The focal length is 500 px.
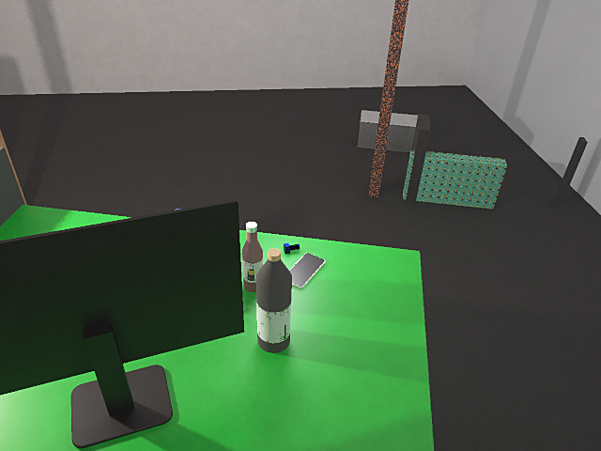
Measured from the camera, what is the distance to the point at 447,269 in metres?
2.823

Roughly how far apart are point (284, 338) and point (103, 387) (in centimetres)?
44.5

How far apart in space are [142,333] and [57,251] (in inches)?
10.94

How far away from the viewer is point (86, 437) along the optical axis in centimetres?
111.7

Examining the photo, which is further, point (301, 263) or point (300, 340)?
point (301, 263)

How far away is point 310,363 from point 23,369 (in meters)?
0.657

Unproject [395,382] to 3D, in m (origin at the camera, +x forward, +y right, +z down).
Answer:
(1.271, 0.240, 0.397)

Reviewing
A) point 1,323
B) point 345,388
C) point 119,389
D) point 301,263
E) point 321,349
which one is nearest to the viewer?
point 1,323

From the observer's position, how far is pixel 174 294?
1.048 m

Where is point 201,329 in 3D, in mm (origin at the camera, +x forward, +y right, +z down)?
(1137, -224, 234)

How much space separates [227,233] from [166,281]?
16.0 cm

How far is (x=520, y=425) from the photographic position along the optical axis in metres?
2.068

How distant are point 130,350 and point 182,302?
0.166 metres

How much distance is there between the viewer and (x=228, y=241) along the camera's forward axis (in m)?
1.018

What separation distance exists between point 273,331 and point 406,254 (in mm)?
603

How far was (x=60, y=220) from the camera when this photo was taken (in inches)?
69.19

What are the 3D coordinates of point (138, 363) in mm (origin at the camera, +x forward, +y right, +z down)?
(1291, -415, 353)

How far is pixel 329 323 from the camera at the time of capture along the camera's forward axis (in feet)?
4.660

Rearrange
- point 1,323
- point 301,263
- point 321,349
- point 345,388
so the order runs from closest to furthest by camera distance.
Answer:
point 1,323, point 345,388, point 321,349, point 301,263

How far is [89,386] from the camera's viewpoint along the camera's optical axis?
4.002 ft

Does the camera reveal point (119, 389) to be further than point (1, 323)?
Yes

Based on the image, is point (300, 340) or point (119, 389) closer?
point (119, 389)

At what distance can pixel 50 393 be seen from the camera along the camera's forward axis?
3.979 feet
